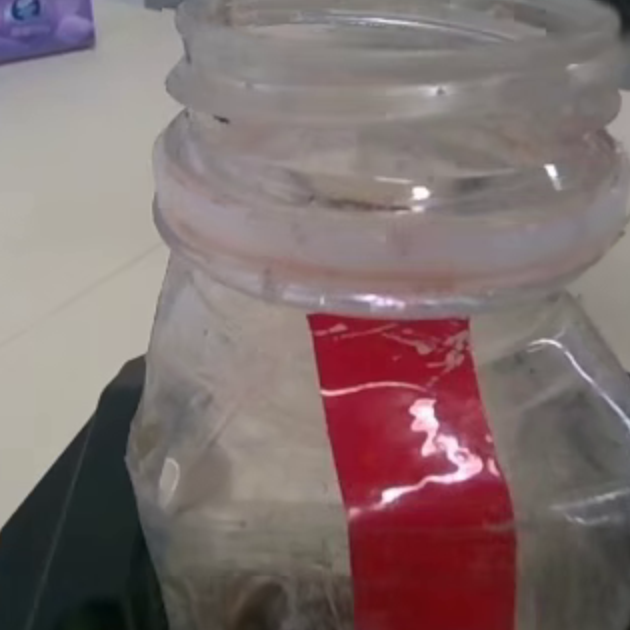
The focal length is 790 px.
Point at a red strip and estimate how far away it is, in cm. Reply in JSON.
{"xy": [421, 549], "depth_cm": 5.7}
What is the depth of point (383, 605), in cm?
5.9
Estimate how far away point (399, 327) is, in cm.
6.4
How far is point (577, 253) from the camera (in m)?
0.066
